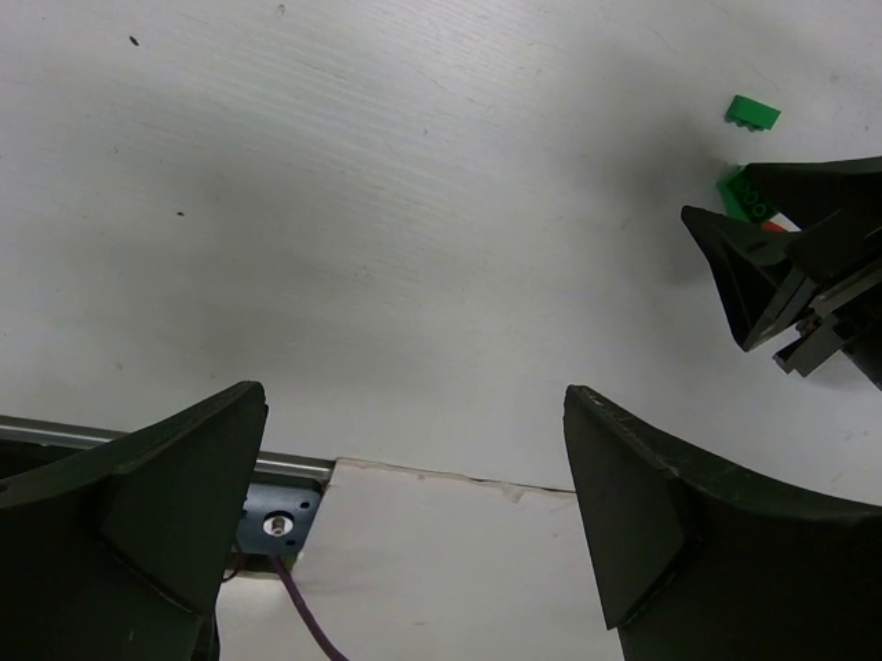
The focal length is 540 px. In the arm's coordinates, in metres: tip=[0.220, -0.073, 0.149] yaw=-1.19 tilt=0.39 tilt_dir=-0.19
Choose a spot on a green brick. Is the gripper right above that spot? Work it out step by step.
Green brick: pixel (749, 113)
Spot straight below the gripper: (359, 220)
Error right in the image ≈ 0.195 m
Error up in the image ≈ 0.047 m
Image right, in the arm's axes = (cos(yaw), sin(yaw)) = (cos(-1.19), sin(-1.19)) = (0.372, -0.928)
Image up, in the arm's axes = (-sin(yaw), cos(yaw)) = (0.928, 0.372)
Move = error right * image right + error up * image up = 0.195 * (0.372, -0.928) + 0.047 * (0.928, 0.372) = (0.116, -0.163) m
Target = tip + move = (0.220, -0.073) + (0.116, -0.163) = (0.336, -0.236) m
Length of the move = sqrt(0.116^2 + (-0.163)^2) = 0.200 m
Lined up (within 0.02 m)? 0.200 >= 0.02, so no
